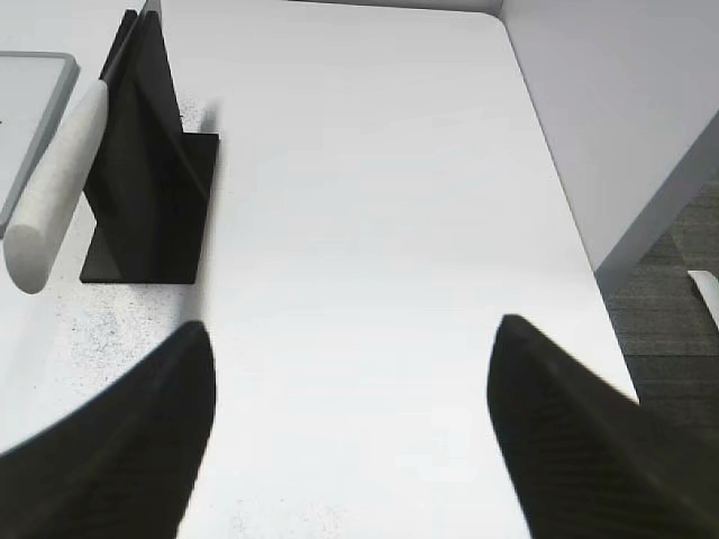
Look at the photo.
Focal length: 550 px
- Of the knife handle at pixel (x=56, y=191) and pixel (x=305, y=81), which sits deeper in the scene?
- Looks like pixel (x=305, y=81).
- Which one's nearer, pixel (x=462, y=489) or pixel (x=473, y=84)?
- It looks like pixel (x=462, y=489) is nearer.
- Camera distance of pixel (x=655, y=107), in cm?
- About 36.9 centimetres.
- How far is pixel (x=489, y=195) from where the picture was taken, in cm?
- 47.6 centimetres or so.
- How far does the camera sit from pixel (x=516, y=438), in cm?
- Looks like 10.6 centimetres.
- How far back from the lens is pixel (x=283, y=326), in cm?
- 38.4 centimetres.
